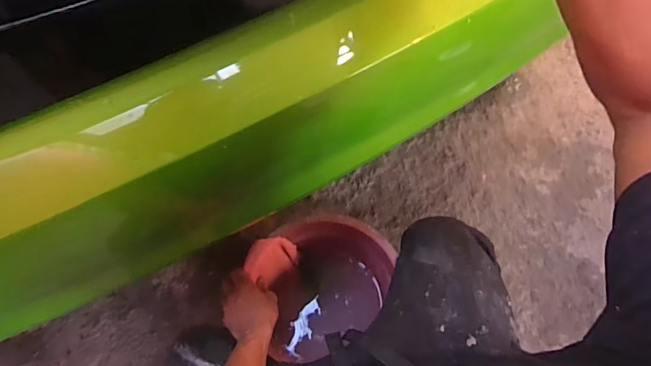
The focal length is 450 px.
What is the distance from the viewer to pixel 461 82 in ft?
2.109

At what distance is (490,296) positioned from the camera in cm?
66.2

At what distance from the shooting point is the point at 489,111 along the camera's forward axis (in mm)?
1140

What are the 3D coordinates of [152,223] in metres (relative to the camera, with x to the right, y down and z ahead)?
(-0.240, 0.056, 0.623)

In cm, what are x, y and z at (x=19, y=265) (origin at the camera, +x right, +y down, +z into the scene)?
(-37.8, 10.1, 55.5)

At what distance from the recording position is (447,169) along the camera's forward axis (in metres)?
1.062

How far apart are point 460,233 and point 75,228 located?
22.10 inches

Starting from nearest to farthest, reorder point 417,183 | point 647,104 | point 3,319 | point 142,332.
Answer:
point 647,104 < point 3,319 < point 142,332 < point 417,183

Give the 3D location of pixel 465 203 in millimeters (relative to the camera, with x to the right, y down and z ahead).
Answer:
(325, 48, 1030)

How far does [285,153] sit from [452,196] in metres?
0.646

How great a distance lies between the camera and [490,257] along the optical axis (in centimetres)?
72.0

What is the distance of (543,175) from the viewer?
1053 mm

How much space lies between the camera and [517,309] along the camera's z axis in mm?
945

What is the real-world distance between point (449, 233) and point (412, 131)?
195 mm

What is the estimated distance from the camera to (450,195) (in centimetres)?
103.7

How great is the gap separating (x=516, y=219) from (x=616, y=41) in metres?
0.812

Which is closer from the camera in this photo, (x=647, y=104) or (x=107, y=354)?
(x=647, y=104)

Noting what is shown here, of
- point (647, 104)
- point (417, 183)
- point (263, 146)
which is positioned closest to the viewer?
point (647, 104)

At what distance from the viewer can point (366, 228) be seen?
31.18 inches

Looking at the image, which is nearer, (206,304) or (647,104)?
(647,104)

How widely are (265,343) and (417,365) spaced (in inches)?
8.37

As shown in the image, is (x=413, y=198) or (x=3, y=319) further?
(x=413, y=198)

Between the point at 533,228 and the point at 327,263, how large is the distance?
1.565ft
